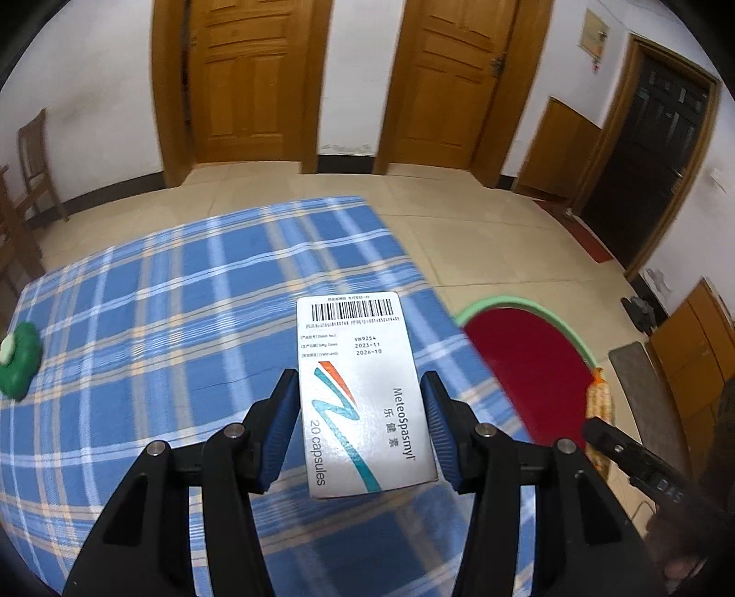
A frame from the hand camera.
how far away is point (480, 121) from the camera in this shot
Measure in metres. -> 1.68 m.
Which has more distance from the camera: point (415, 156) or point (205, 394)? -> Point (415, 156).
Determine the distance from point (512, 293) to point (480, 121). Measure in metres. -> 1.46 m.
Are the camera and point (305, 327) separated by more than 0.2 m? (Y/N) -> N.
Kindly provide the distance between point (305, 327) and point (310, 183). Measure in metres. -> 1.56 m.
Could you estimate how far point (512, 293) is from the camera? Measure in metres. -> 1.12 m.
